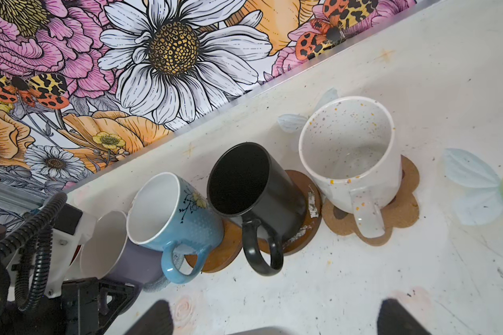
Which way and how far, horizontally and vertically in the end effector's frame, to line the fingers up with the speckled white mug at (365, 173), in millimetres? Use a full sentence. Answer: The sideways and vertical offset from the gripper's axis to the speckled white mug at (365, 173) is 78 mm to the right and 20 mm down.
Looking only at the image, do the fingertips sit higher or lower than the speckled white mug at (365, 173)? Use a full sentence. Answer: The fingertips are lower in the image.
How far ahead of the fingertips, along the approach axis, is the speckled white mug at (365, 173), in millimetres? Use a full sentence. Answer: Ignoring sideways offset, the speckled white mug at (365, 173) is ahead of the fingertips along the approach axis by 131 mm.
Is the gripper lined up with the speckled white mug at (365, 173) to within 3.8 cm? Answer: no
